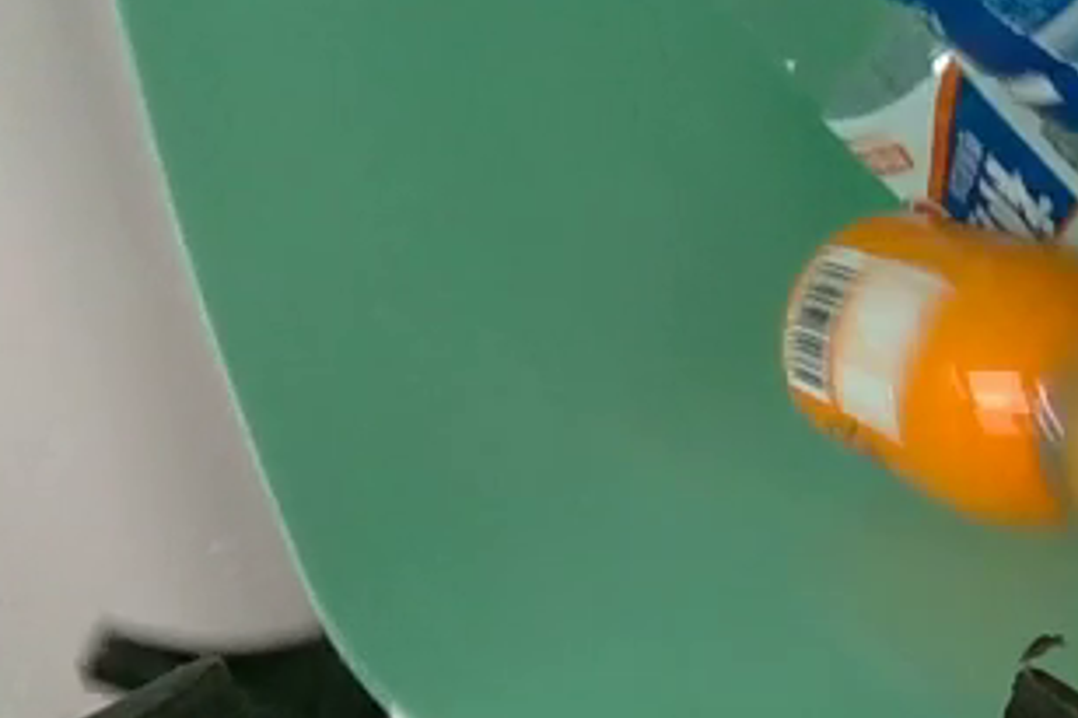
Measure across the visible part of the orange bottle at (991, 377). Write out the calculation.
Physical span ≈ 6.4 cm
Edge pixels: (960, 511), (1023, 245)
Span in the image = sqrt((1023 - 960)^2 + (511 - 245)^2) = 273 px
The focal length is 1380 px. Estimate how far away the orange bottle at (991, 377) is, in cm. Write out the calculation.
Depth = focal length * physical span / span in the image = 1380 * 6.4 / 273 = 32.4 cm
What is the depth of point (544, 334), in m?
0.33
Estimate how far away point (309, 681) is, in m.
0.47
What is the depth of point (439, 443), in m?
0.31
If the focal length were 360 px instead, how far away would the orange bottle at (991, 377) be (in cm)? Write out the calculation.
Depth = focal length * physical span / span in the image = 360 * 6.4 / 273 = 8.4 cm
